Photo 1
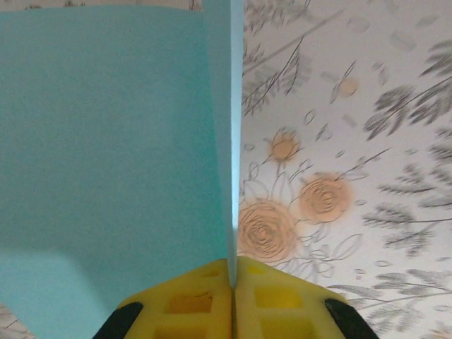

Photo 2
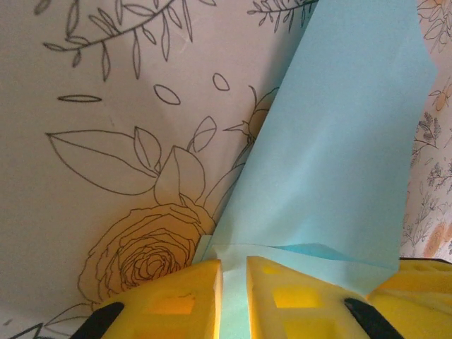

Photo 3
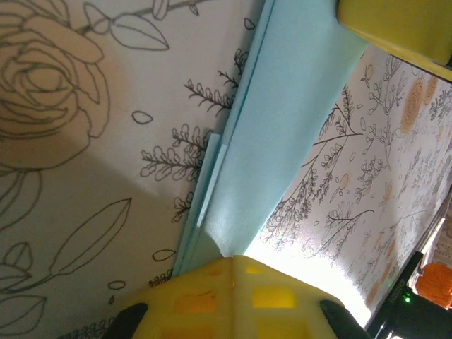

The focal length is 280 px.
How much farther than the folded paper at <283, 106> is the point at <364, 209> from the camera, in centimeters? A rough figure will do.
10 cm
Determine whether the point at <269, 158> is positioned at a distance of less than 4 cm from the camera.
No
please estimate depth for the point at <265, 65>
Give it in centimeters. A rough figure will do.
8 cm
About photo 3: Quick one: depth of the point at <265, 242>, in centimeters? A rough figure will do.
11 cm
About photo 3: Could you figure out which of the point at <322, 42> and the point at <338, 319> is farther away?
The point at <322, 42>
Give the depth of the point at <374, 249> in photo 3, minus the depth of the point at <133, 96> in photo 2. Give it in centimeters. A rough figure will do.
17 cm
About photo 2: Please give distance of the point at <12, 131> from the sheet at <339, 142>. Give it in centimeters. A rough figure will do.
11 cm
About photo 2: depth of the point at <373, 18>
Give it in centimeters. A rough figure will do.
10 cm
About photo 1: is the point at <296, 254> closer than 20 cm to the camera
Yes
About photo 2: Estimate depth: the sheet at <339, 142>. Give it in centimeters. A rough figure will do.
11 cm
